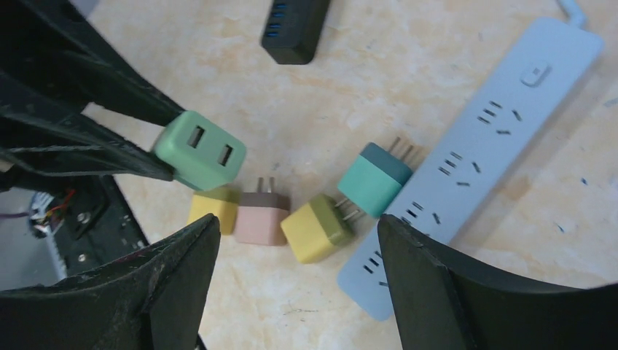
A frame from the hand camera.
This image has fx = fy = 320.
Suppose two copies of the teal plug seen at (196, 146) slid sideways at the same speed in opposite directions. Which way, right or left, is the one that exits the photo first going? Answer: Left
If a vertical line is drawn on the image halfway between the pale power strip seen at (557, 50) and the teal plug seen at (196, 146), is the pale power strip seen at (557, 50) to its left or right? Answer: Right
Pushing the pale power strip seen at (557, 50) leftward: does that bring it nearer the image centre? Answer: Yes
